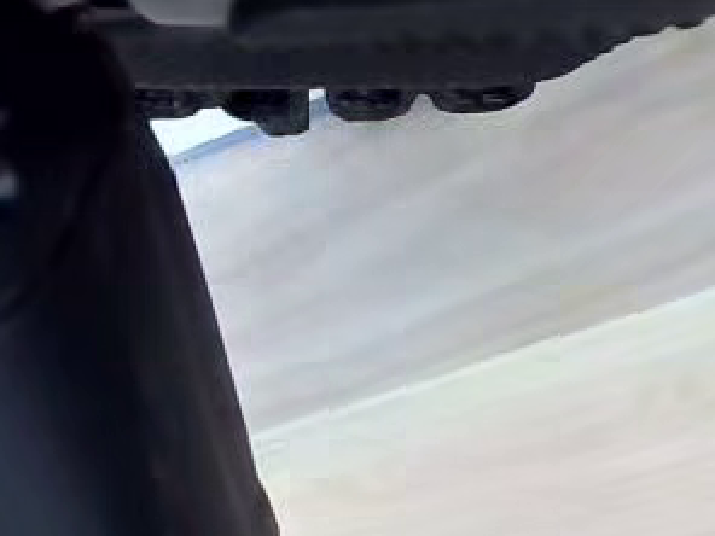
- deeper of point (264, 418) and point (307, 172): point (307, 172)
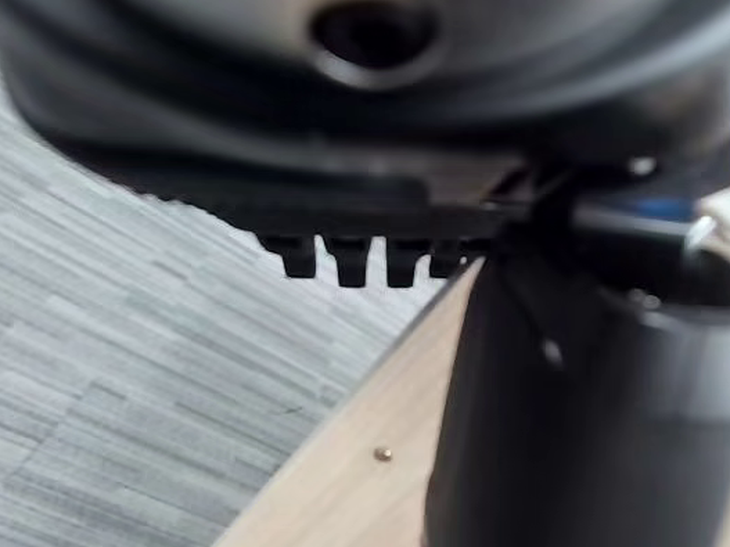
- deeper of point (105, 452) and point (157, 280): point (157, 280)
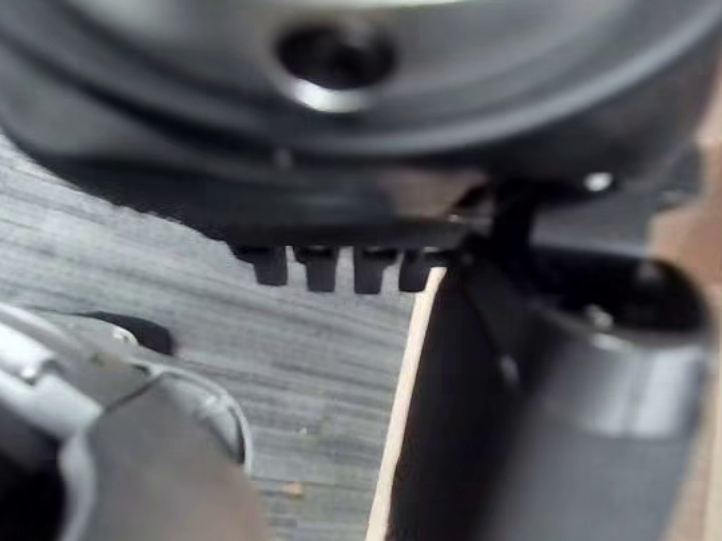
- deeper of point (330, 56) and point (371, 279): point (371, 279)
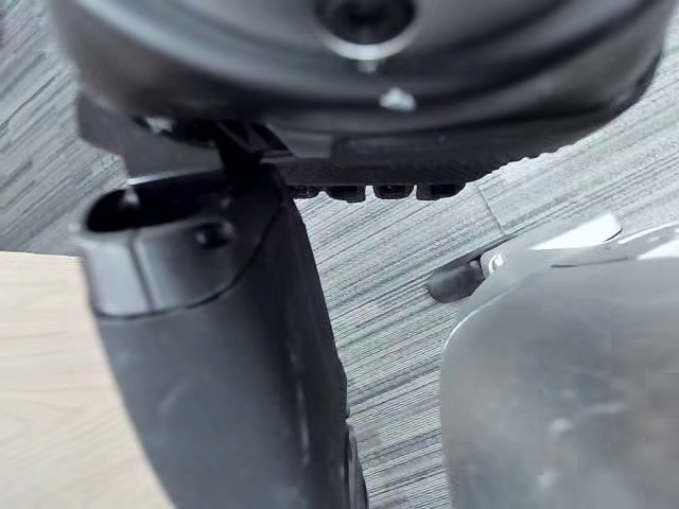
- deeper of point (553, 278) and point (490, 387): point (553, 278)
